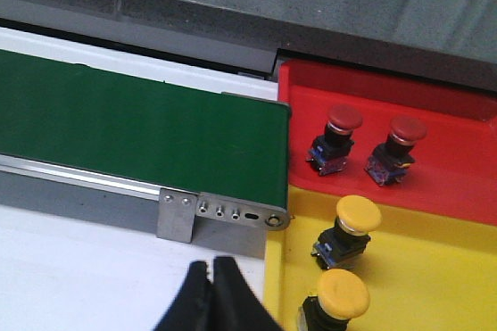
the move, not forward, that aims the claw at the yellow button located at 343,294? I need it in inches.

3.6 inches to the right and 4.7 inches down should do it.

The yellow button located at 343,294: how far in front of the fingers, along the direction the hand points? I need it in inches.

Approx. 6.5 inches.

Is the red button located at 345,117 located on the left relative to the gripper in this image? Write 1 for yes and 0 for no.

0

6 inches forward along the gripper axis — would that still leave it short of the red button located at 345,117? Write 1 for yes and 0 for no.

1

